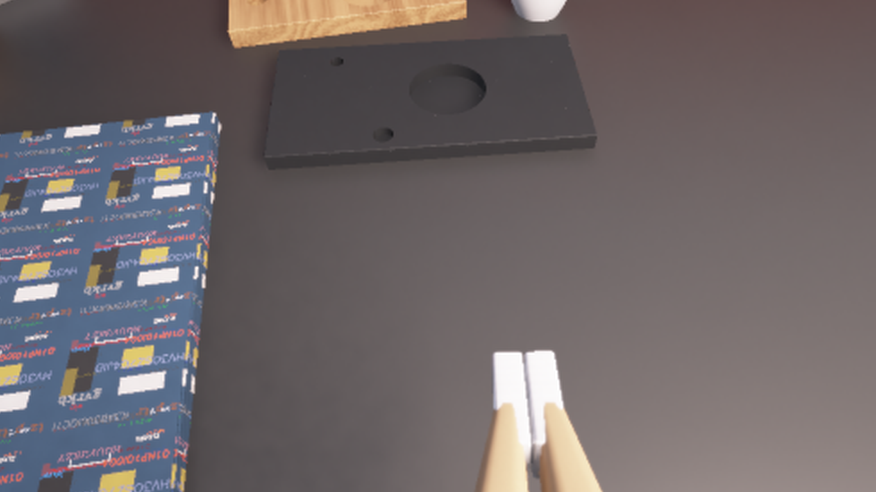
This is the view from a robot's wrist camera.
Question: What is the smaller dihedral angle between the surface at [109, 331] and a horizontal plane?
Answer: approximately 0 degrees

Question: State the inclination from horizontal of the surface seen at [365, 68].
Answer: approximately 0 degrees

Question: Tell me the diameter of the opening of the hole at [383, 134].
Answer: approximately 1.2 centimetres

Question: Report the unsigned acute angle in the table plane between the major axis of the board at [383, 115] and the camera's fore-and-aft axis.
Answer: approximately 90 degrees

